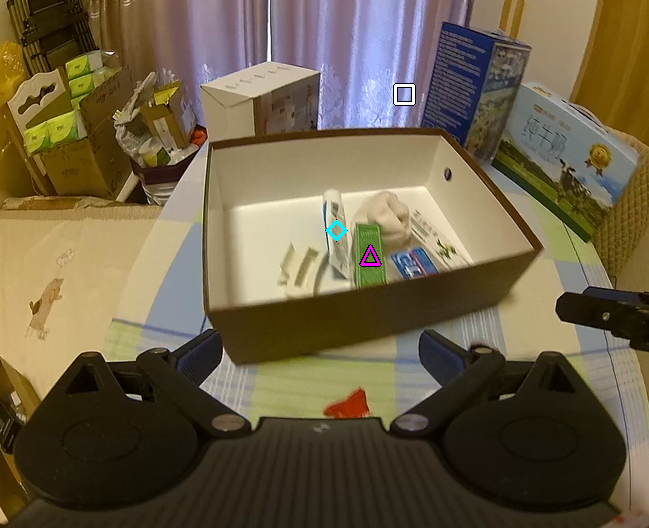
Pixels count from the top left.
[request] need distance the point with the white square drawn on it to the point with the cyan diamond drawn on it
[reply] 117.9 cm.
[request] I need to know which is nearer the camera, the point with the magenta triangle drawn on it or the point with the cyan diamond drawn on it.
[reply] The point with the magenta triangle drawn on it.
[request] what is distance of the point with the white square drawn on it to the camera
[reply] 125.0 cm.
